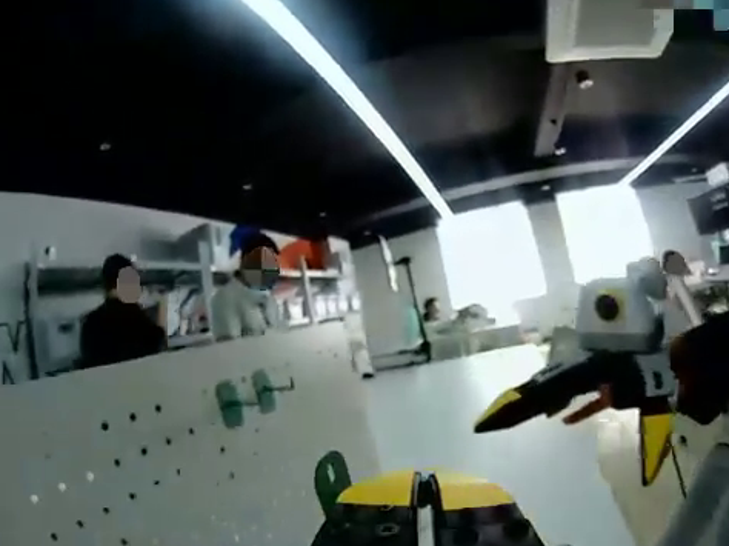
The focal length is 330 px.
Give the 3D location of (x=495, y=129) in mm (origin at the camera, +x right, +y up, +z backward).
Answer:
(1493, 1780, -3456)

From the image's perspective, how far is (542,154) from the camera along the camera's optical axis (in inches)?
157.34

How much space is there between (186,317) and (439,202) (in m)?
3.597

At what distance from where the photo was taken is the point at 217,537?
0.185 m

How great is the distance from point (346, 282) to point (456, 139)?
2.662 m

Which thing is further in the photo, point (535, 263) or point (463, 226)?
point (463, 226)

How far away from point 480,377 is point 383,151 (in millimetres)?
2963

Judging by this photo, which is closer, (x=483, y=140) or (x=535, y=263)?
(x=483, y=140)

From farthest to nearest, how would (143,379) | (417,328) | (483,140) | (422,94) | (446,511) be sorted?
(483,140), (422,94), (417,328), (143,379), (446,511)

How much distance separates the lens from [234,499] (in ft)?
0.730

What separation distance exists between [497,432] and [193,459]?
2.449ft

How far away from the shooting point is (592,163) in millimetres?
4105

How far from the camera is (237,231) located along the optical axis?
343.9 centimetres

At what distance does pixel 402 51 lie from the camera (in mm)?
2039

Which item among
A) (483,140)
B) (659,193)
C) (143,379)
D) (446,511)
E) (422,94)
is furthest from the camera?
(659,193)

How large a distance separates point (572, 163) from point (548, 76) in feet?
8.046

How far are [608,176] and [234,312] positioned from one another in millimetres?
6004

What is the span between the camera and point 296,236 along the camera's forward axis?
14.861 feet

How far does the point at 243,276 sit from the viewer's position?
1.673m

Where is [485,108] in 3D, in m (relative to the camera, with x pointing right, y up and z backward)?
(1.191, 1.801, -3.007)

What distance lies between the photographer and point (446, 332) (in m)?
3.609

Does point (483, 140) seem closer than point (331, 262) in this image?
Yes

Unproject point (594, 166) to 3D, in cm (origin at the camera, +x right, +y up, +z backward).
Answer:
(355.5, 186.8, -411.2)
